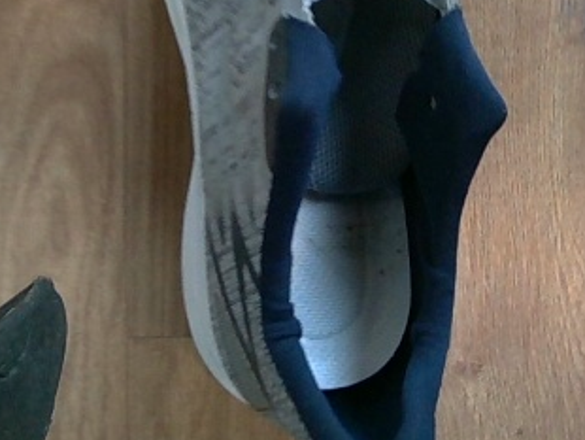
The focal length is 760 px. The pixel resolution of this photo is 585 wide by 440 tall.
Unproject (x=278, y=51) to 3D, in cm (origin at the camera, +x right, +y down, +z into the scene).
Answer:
(-0.3, -4.0, 17.8)

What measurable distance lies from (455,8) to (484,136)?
0.033 m

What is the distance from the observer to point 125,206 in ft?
0.926

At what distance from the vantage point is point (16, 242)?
277mm

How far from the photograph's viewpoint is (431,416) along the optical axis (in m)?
0.190

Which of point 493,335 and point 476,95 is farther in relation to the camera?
point 493,335

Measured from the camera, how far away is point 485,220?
0.309 m

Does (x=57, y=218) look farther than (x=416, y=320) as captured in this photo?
Yes

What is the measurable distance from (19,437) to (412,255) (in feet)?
0.521

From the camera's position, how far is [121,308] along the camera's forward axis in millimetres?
287

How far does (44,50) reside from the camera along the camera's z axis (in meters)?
0.270

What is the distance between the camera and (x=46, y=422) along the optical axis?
0.321ft

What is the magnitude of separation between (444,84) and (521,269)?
0.154m

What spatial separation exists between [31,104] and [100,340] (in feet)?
0.300

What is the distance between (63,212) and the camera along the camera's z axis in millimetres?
279

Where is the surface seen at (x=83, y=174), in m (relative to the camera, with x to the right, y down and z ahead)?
(-0.077, -0.017, 0.278)

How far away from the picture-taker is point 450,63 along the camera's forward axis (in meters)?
0.179

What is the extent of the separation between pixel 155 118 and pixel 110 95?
18mm

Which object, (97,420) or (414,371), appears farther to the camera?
(97,420)

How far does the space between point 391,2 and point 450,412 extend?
185 mm

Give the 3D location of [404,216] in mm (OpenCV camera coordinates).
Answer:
(37, -2, 246)
